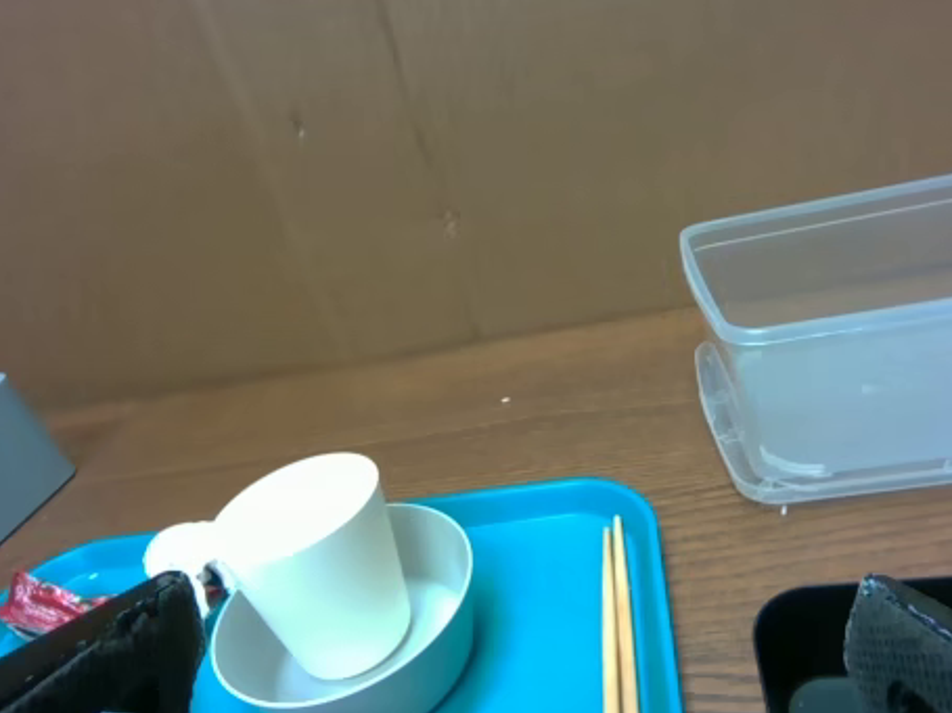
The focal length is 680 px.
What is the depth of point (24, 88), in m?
0.588
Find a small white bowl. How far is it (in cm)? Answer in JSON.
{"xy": [371, 705], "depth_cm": 26.8}
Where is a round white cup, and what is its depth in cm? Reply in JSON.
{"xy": [306, 548], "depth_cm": 27.2}
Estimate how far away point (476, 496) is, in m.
0.405
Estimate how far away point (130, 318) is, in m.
0.692
